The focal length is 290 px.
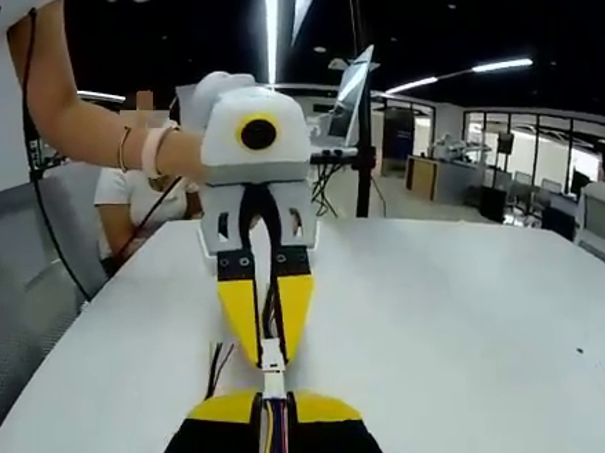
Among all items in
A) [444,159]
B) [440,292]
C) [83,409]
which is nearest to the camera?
[83,409]

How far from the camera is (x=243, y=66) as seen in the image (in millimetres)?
4893

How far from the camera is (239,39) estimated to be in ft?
12.160

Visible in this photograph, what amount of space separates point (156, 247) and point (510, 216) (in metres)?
5.253

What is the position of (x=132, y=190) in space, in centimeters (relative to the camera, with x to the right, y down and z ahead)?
(-47.8, -11.7, 73.0)

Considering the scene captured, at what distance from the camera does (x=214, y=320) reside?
0.271m

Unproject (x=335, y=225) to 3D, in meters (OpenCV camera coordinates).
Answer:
(0.068, -0.003, 0.596)

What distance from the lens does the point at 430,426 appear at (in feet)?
0.511

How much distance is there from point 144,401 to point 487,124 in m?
7.014

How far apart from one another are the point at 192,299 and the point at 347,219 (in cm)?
41.6

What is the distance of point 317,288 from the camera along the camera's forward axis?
34.4 centimetres

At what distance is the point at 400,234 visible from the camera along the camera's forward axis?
0.562m

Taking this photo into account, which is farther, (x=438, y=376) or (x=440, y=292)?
(x=440, y=292)

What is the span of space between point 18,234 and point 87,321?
14.2 centimetres

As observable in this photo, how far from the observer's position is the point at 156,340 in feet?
0.755

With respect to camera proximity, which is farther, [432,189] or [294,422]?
[432,189]

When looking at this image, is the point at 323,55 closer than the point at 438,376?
No

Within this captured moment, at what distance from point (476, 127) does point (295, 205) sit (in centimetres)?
699.5

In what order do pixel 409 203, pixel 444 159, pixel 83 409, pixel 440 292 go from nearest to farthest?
pixel 83 409
pixel 440 292
pixel 409 203
pixel 444 159

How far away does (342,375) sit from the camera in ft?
0.683

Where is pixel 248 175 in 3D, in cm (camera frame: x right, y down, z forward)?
(-3.7, -3.7, 20.2)

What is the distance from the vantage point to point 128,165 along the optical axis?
10.65 inches

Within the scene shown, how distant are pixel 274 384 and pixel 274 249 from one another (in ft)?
0.278
